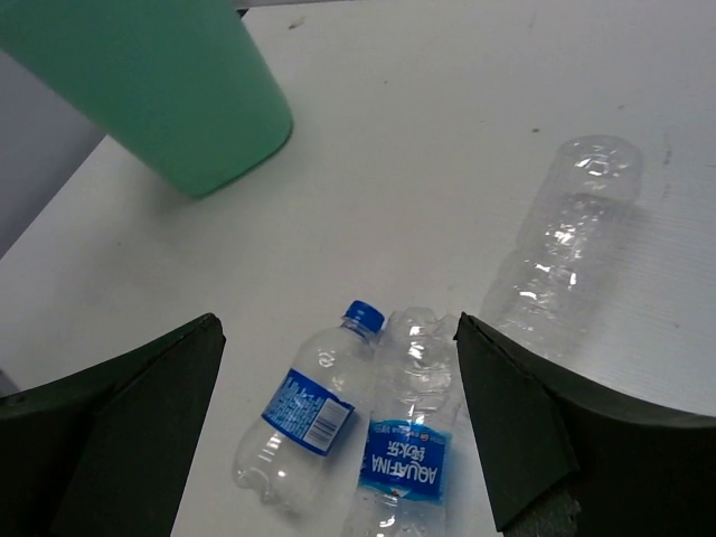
Does the hand show up to the left of the bottle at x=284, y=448 in the frame? Answer in JSON.

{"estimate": false}

With respect to the blue cap at x=361, y=312, what is the relative position of the bottle at x=284, y=448 along the camera's left/right, up/down and forward/back axes? I need it in millimeters. Count right and up and forward as positive. Answer in JSON.

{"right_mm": -54, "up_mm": -91, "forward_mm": -40}

